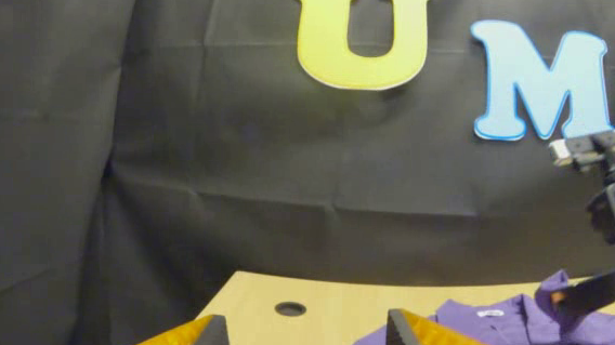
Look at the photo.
Input: Estimate the camera's range to the surface at 262,300.
Output: 628 millimeters.
Input: Guess how far the surface at 385,133 is from the lens.
Output: 774 millimeters.
Input: What's the distance to the surface at 329,319 from the camera position?
Output: 568 millimeters.
Input: How far is the surface at 15,194 from the surface at 197,55?
Output: 620 millimeters.
Input: Given the surface at 197,55 and the surface at 36,304, return the one farther from the camera.
Output: The surface at 197,55.
Input: Compute the depth of the surface at 94,219 in camera coordinates.
Output: 867 millimeters.
